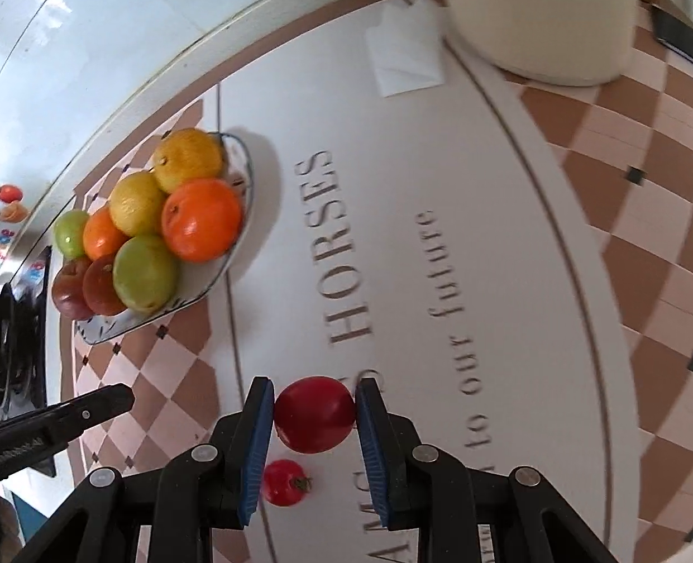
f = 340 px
Measured from the camera, the farther of pixel (241, 392) and pixel (320, 55) is pixel (320, 55).
From the viewpoint of this photo, pixel (419, 79) is 223mm away.
The estimated depth of pixel (103, 464) from the camera is 278mm.
Comparing pixel (172, 142) with pixel (130, 414), the nearer to the camera is pixel (172, 142).
Along the camera's viewing axis, pixel (262, 71) is 306mm out.
The distance from pixel (320, 55) to pixel (419, 79) is 115mm.
